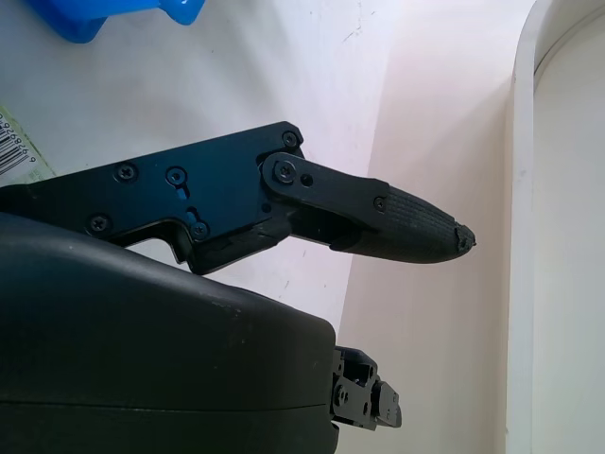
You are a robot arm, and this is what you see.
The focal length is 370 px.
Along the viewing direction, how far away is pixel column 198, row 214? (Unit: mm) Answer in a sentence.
Pixel column 198, row 214 sits 79 millimetres from the camera.
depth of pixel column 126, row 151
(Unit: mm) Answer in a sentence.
The scene depth at pixel column 126, row 151 is 208 millimetres.
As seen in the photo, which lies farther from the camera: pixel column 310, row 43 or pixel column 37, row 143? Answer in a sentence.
Ranking pixel column 310, row 43 and pixel column 37, row 143 by depth, the farther comes out as pixel column 310, row 43.
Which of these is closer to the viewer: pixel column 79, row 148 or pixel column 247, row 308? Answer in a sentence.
Of pixel column 79, row 148 and pixel column 247, row 308, the one in front from the camera's view is pixel column 247, row 308.
